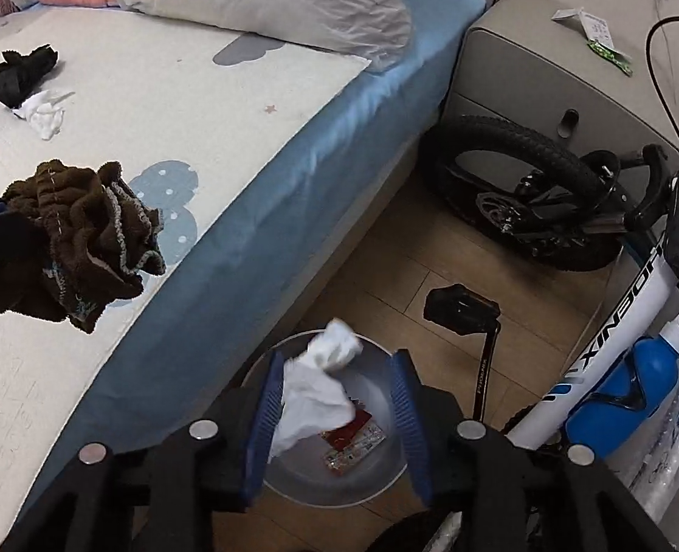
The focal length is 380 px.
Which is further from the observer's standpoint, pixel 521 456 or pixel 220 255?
pixel 220 255

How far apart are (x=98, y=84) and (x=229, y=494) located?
1.700ft

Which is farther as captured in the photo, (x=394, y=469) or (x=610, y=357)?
(x=394, y=469)

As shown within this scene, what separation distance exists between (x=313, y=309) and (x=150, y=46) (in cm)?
57.7

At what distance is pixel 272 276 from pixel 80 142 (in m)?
0.270

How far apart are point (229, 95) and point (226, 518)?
27.92 inches

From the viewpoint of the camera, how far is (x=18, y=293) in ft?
0.348

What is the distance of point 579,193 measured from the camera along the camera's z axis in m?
0.449

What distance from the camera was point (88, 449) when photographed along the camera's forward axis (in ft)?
0.212

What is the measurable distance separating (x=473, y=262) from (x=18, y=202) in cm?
84.2

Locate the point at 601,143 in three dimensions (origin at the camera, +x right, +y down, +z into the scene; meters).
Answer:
(0.445, -0.220, 0.490)

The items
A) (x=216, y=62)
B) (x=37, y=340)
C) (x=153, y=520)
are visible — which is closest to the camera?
(x=153, y=520)

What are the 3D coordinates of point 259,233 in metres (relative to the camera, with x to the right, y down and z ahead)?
(-0.070, -0.037, 0.324)

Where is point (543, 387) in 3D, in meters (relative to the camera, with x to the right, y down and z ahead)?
(0.441, 0.244, 0.700)

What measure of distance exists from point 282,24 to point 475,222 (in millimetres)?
604

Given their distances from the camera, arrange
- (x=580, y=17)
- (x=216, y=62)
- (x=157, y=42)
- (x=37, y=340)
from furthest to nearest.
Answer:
(x=580, y=17), (x=157, y=42), (x=216, y=62), (x=37, y=340)

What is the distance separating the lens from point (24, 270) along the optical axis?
4.17 inches

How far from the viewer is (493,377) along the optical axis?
0.715 m

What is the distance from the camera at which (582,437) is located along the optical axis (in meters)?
0.312

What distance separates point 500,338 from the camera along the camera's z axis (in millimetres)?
751

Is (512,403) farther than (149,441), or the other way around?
(512,403)

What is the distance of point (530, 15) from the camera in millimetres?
522

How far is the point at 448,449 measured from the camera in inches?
3.01
